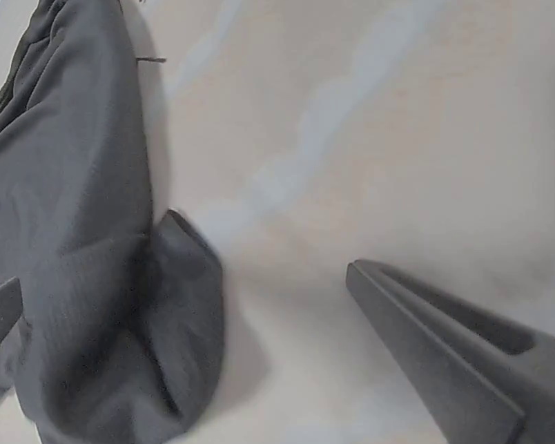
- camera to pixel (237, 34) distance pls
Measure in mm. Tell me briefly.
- From the lens, pixel (237, 34) is about 134mm away.
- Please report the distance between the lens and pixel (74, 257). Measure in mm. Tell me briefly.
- The depth of pixel (74, 257) is 111mm.
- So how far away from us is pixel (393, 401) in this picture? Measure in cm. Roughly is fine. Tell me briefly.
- From the lens, pixel (393, 401) is about 9cm away.
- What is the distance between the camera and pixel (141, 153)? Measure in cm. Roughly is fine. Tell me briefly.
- Measured from the camera, pixel (141, 153) is 15cm away.
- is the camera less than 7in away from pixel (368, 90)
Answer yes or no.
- yes
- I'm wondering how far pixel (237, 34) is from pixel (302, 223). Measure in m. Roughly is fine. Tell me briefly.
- The vector from pixel (302, 223) to pixel (237, 34) has a length of 0.08m.
